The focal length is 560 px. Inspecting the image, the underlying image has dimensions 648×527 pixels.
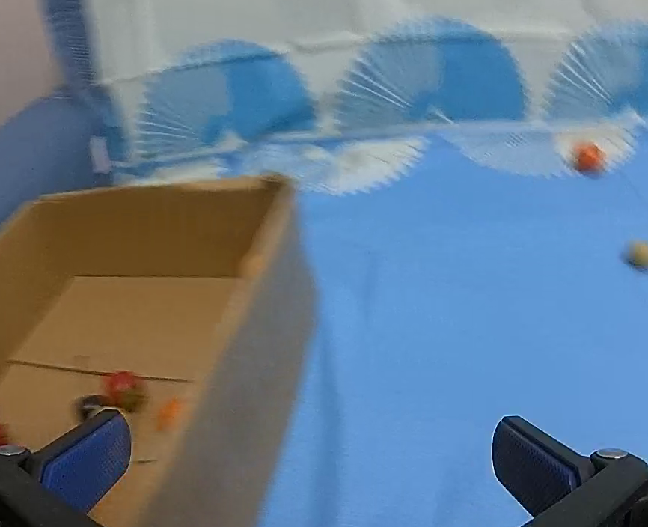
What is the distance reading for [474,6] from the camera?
2.297 ft

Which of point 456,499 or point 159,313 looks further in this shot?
point 159,313

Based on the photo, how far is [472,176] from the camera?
2.218ft

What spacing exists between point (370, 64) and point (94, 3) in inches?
17.00

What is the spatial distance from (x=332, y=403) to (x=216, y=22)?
0.574 meters

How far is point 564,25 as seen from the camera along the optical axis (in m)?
0.692

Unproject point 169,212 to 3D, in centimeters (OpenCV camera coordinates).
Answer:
(-14.6, -4.9, 51.8)

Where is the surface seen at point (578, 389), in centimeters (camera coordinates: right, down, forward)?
(19.5, 9.5, 39.1)

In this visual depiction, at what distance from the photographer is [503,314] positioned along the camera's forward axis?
1.563 feet

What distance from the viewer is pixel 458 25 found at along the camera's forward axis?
71.3cm

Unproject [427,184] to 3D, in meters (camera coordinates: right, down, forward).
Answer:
(0.127, -0.097, 0.678)

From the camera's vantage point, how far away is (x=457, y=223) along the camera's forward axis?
603mm

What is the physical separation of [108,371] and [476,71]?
609 millimetres

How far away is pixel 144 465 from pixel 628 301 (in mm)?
430

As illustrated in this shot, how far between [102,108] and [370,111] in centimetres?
40.6

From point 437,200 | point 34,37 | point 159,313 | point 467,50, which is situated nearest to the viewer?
point 159,313

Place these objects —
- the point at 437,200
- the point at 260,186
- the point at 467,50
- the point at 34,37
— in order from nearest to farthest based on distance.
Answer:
1. the point at 260,186
2. the point at 437,200
3. the point at 467,50
4. the point at 34,37

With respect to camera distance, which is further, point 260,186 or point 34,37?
point 34,37

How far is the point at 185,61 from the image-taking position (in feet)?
2.503

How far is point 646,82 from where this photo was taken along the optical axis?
70.1 cm

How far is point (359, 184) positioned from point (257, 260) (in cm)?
35.2

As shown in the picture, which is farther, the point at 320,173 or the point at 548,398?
the point at 320,173

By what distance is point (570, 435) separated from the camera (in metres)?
0.358
